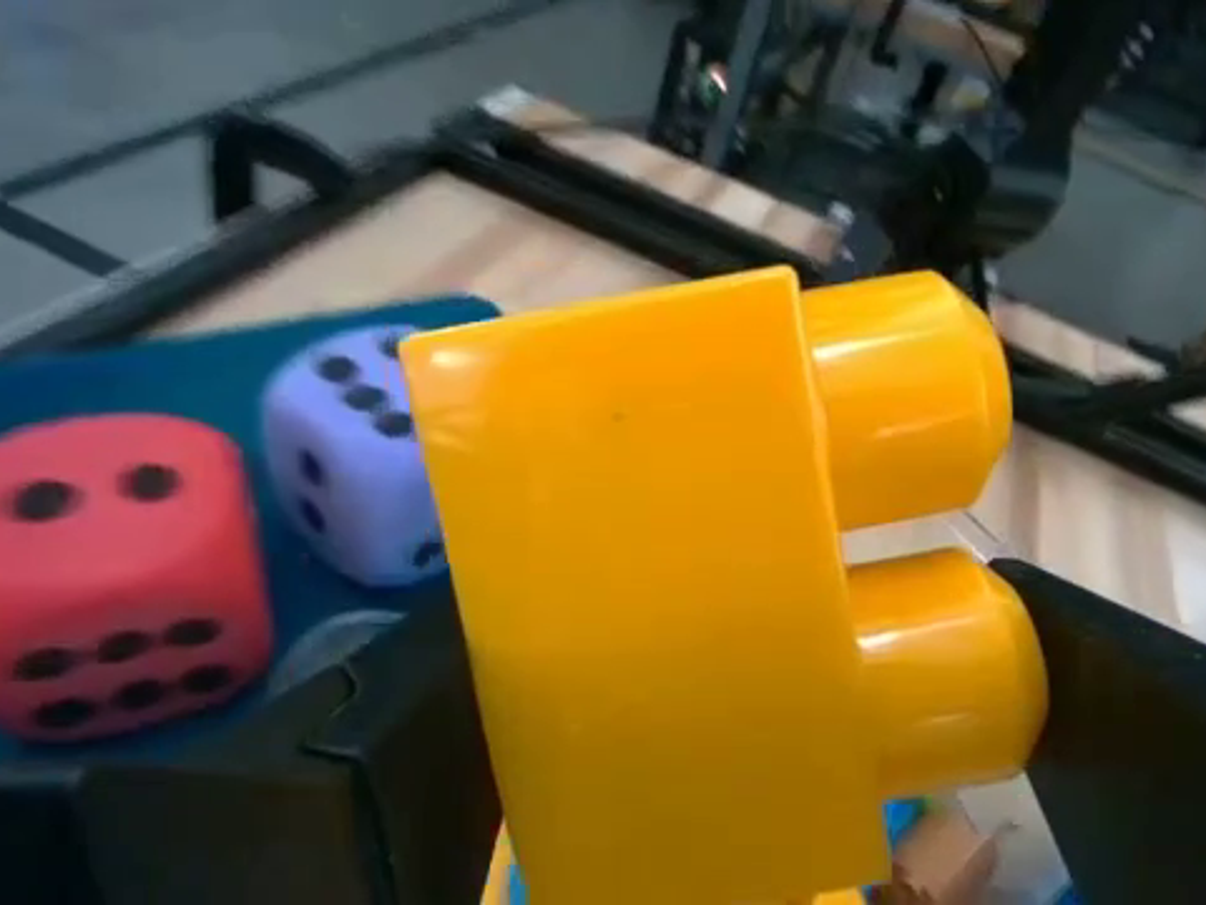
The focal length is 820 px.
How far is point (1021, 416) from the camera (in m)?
0.58
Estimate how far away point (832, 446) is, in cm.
8.1
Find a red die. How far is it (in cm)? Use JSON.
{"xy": [91, 554], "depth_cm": 23.6}
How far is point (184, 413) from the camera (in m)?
0.34
